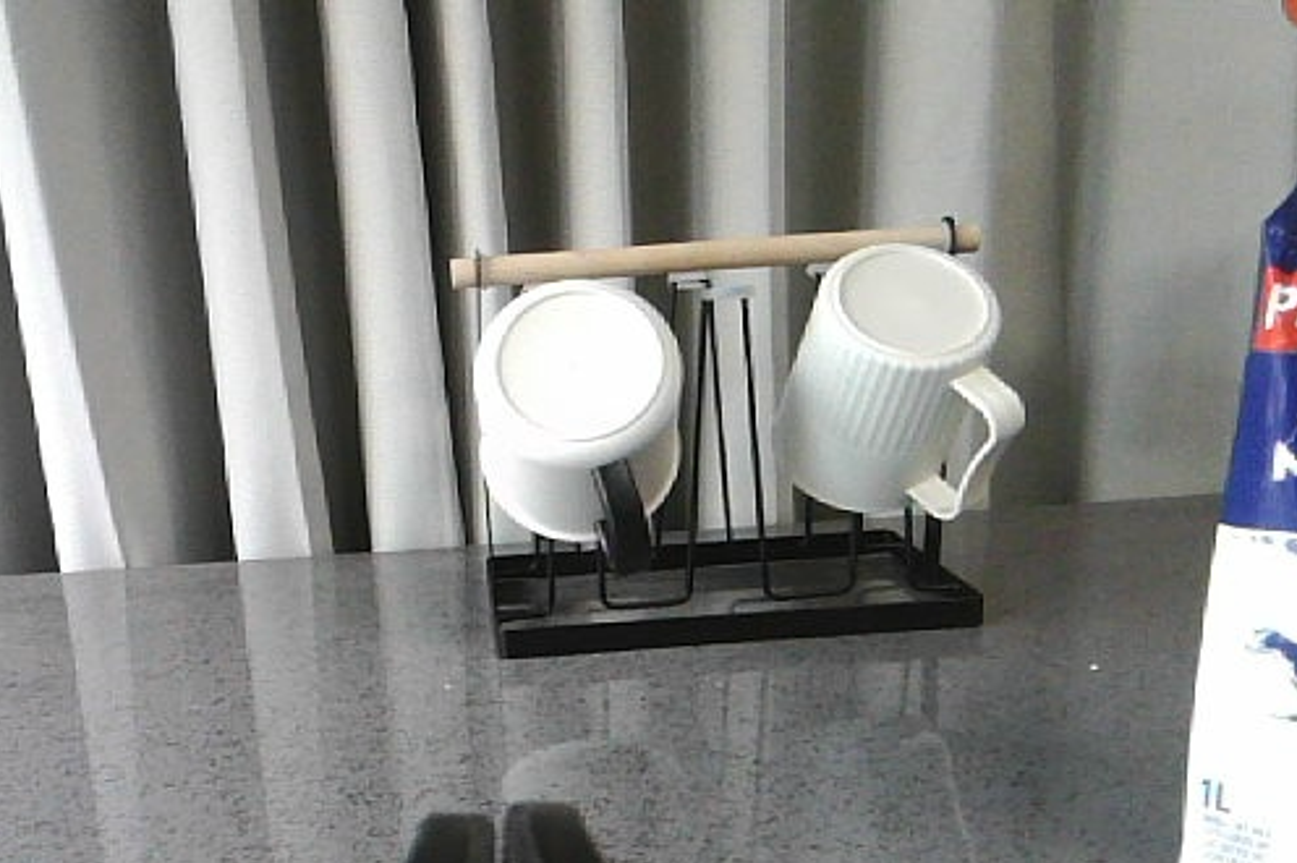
need width of the cup @ (885, 385)
Answer: 100 millimeters
